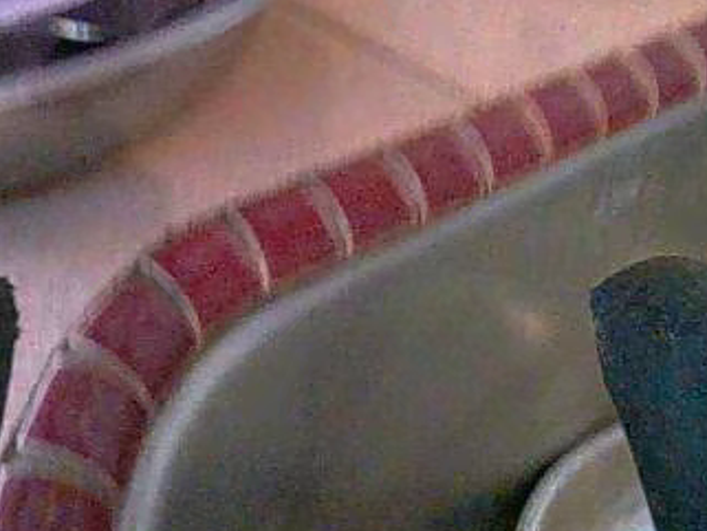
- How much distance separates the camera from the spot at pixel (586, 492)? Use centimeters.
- 27.8 centimeters.
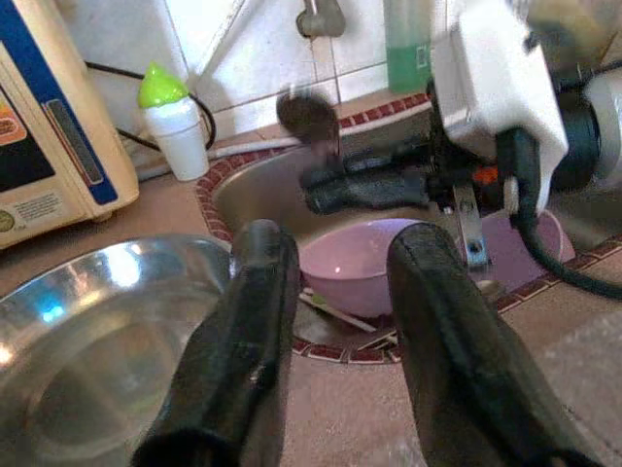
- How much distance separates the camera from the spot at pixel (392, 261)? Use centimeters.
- 9.8 centimeters.
